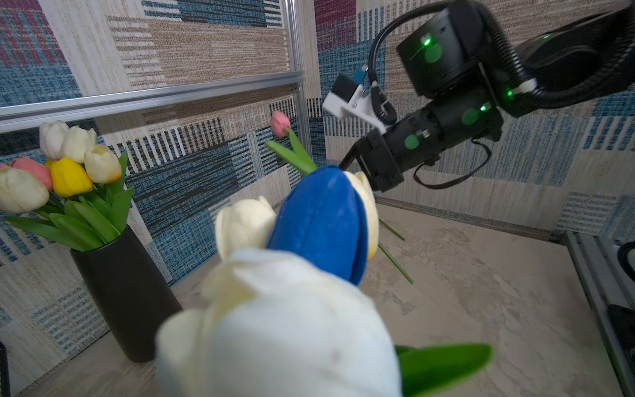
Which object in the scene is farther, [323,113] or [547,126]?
[323,113]

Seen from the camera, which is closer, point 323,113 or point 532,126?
point 532,126

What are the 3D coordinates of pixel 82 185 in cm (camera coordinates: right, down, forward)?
(-27.1, -0.7, 27.1)

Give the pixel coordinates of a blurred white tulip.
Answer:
(274, 326)

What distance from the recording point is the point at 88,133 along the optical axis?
0.917ft

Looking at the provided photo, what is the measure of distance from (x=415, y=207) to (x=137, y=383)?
0.748 meters

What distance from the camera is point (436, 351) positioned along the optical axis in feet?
0.250

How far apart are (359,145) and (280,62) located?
57.1 cm

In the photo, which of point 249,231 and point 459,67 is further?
point 459,67

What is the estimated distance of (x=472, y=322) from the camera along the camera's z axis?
37.0 cm

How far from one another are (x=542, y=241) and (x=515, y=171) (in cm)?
15.7

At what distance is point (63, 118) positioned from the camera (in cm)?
33.0

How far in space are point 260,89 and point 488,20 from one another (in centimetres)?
58.3

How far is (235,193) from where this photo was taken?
672 mm

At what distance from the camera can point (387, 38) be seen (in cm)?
57.6

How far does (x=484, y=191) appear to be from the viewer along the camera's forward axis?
0.587 m

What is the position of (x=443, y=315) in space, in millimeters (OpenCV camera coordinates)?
(241, 201, 388)

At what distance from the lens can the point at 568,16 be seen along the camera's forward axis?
1.314ft
